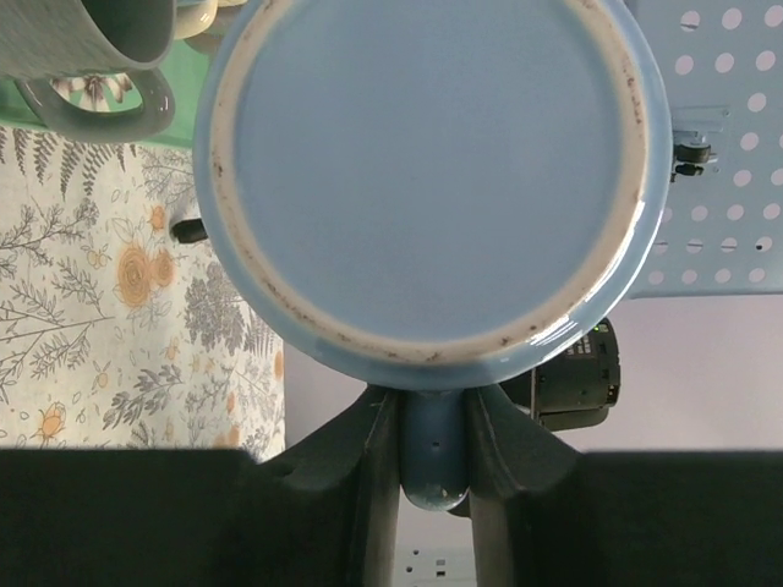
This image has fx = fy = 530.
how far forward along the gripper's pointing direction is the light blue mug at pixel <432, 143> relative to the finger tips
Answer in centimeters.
1.5 cm.
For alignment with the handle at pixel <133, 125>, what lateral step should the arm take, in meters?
0.150 m left.
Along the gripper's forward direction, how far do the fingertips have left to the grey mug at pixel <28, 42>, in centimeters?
11.0 cm.
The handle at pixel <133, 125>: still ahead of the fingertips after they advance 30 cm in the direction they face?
Nope.
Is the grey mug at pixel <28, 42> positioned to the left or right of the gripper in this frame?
Left.
